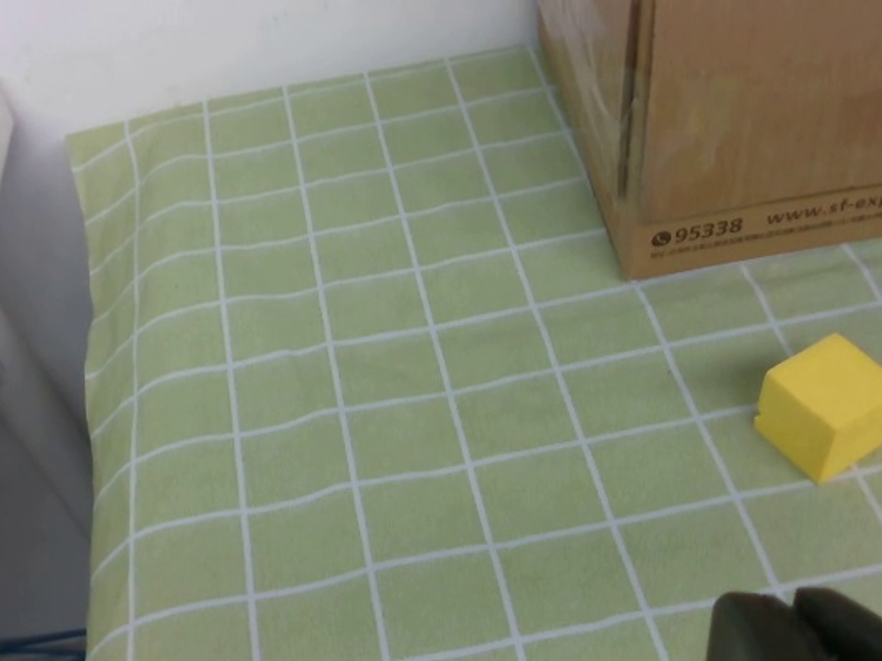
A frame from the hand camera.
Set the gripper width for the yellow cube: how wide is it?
The width across the yellow cube works out to 0.053 metres.
